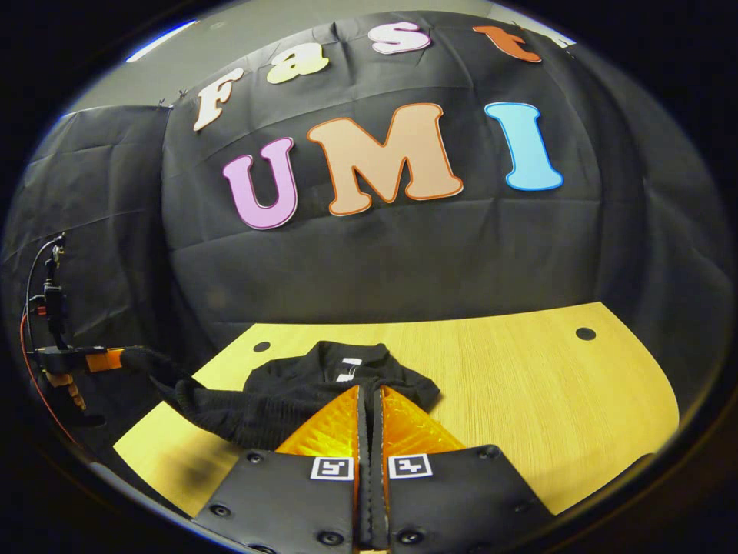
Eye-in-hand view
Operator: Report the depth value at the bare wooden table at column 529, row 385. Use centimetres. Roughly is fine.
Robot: I'd estimate 35 cm.
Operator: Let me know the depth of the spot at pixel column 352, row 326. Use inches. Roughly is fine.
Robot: It's roughly 28 in from the lens.
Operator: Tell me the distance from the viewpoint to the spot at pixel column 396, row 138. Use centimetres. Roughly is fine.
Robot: The spot at pixel column 396, row 138 sits about 56 cm away.
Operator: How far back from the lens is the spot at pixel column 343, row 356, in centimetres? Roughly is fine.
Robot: It's 55 cm away.
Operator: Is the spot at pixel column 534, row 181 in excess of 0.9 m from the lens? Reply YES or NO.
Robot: NO
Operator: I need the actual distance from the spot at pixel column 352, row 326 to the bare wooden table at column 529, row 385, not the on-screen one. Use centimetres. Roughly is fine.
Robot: roughly 51 cm
